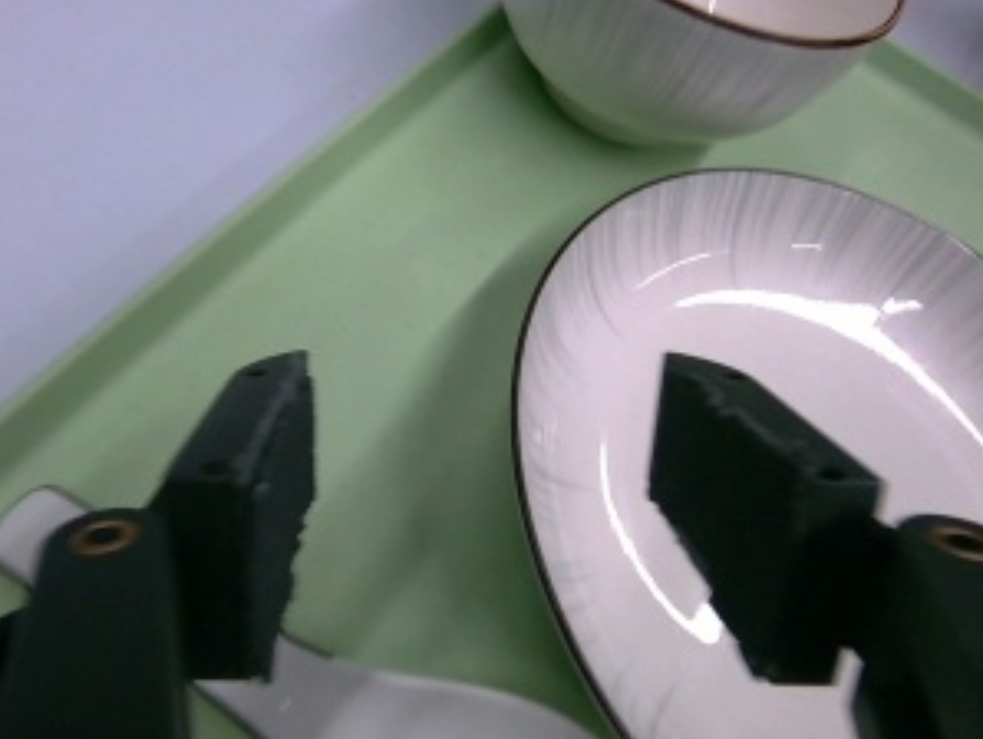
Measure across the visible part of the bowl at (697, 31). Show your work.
True span ≈ 8.7 cm
Edge pixels: (526, 54), (862, 54)
Apparent span = 862 − 526 = 336 px
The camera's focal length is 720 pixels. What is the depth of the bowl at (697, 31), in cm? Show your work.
Depth = focal length × true span ÷ apparent span = 720 × 8.7 ÷ 336 = 18.6 cm
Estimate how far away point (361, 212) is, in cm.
20.0
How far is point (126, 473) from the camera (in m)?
0.153
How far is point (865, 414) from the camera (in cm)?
20.4
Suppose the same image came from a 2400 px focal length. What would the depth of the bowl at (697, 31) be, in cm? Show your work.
Depth = focal length × true span ÷ apparent span = 2400 × 8.7 ÷ 336 = 62.1 cm
